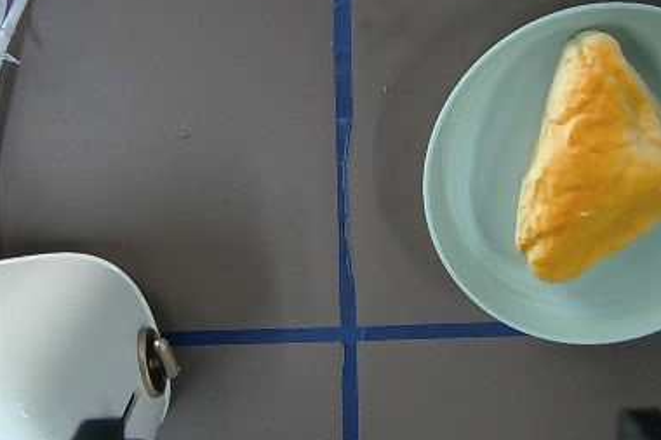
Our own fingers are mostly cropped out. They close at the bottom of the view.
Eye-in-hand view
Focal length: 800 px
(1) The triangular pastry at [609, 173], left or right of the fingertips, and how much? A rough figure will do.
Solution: right 145 millimetres
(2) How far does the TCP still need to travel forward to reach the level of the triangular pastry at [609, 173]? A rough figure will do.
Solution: 262 millimetres
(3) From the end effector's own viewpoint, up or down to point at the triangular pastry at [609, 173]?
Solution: up
